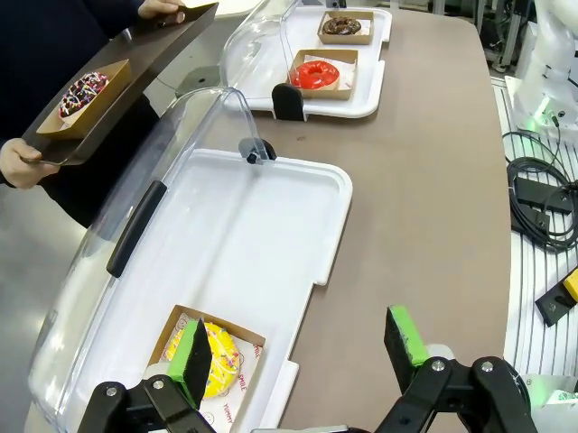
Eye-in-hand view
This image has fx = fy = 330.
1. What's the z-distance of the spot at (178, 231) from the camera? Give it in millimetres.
485 millimetres.
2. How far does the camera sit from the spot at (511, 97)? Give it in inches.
28.0 inches.
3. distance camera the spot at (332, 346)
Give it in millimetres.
370 millimetres.
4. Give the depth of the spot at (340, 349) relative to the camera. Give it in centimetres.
36.7 centimetres.
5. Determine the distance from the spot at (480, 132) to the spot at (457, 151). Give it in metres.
0.076 metres.
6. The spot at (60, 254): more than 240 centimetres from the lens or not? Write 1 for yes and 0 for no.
0
